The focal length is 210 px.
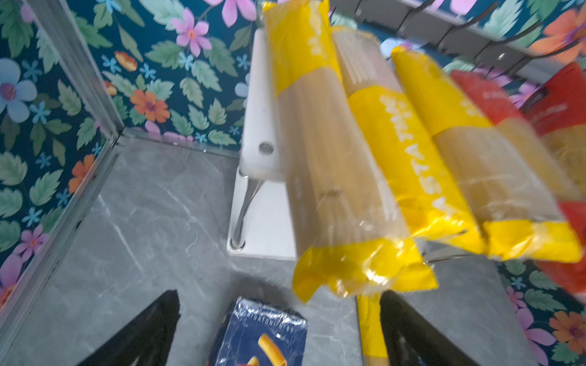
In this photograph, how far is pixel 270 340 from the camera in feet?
1.143

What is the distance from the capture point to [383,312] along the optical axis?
0.096 metres

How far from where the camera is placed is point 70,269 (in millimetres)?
354

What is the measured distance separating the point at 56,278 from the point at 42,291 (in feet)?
0.084

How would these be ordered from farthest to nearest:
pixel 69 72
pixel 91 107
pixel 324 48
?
1. pixel 91 107
2. pixel 69 72
3. pixel 324 48

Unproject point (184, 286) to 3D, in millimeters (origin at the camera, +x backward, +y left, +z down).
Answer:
(-397, 218, 193)

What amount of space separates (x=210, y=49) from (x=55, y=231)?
0.474m

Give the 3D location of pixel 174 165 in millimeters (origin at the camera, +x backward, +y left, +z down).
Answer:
(-514, 306, -42)

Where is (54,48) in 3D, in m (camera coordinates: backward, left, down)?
(-0.353, 0.439, -0.232)

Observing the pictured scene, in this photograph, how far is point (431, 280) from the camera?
12.6 cm

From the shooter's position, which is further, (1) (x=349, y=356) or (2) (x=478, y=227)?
(1) (x=349, y=356)

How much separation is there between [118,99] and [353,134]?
59.5 centimetres

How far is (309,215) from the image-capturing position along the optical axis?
12.8 centimetres

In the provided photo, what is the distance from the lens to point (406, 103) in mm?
215

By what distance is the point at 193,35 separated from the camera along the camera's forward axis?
14.58 inches

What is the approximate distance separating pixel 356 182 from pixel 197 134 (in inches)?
21.53

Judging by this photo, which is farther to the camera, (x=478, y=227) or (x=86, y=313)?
(x=86, y=313)

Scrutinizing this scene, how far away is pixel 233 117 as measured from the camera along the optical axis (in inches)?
20.35

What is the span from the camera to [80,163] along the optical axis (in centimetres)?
46.1

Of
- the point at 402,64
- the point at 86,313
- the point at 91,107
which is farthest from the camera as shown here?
the point at 91,107

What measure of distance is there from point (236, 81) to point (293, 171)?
0.377 metres

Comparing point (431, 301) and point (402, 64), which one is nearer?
point (402, 64)
